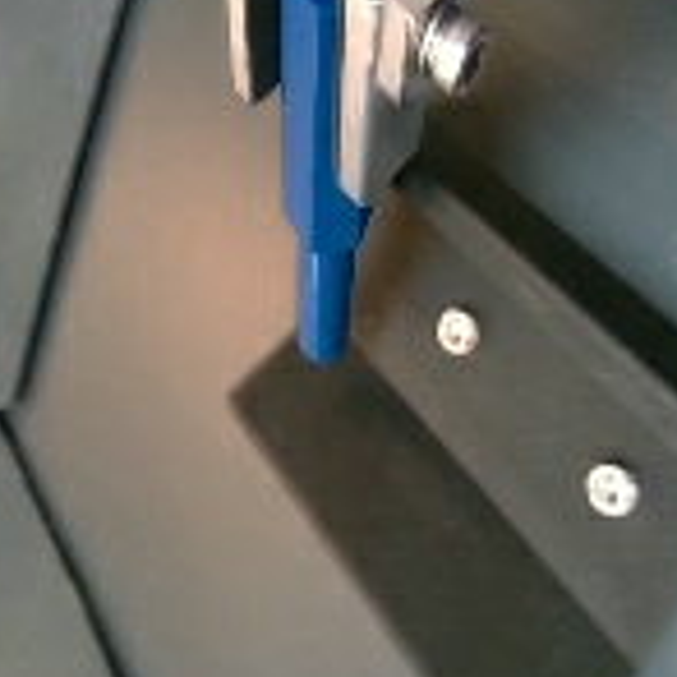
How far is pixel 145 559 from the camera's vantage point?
1.046 feet

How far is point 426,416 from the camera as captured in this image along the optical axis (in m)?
0.221

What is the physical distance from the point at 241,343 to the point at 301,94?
5.77 inches

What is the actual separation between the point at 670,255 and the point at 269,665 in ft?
0.582

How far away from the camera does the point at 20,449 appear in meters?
0.382

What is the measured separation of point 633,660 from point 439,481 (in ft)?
0.190

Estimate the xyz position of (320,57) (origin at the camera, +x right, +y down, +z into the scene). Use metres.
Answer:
(-0.003, -0.038, 0.128)

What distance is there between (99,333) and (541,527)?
0.217 m

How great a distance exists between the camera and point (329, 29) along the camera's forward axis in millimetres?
125

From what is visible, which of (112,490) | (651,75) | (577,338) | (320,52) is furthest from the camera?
(112,490)

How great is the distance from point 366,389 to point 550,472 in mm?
58

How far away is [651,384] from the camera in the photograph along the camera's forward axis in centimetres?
14.3

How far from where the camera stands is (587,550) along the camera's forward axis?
194 mm

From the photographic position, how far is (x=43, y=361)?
1.195 feet

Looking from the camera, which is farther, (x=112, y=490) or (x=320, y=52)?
(x=112, y=490)

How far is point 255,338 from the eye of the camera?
0.272 metres

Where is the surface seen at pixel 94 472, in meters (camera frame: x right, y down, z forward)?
(-0.117, 0.048, 0.340)

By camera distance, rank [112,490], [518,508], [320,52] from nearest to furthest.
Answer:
1. [320,52]
2. [518,508]
3. [112,490]

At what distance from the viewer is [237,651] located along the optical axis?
285mm

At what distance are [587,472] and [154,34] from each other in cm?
21.7

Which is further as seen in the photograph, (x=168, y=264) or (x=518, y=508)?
(x=168, y=264)

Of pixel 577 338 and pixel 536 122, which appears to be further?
pixel 536 122

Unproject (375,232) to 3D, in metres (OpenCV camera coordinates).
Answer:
(0.011, -0.025, 0.228)
